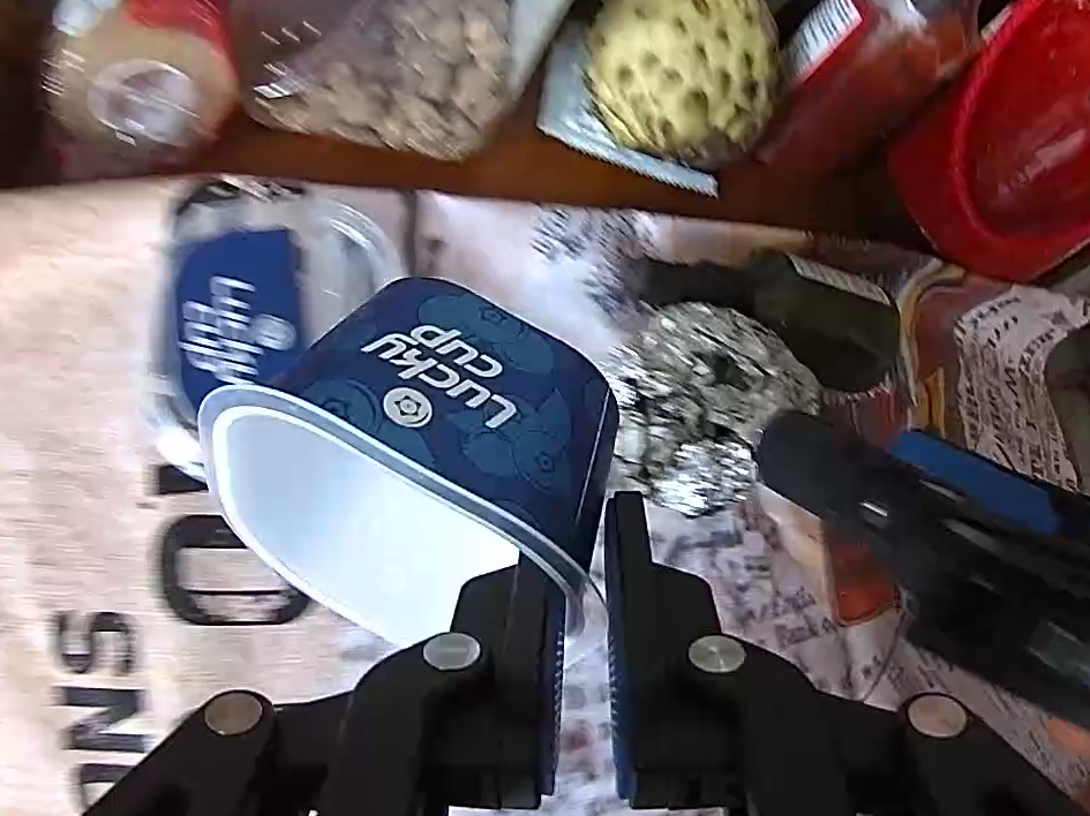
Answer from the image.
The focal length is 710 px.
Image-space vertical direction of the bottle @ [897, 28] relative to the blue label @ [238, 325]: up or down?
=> up
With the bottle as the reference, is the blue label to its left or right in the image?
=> left
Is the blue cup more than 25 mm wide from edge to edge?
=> yes
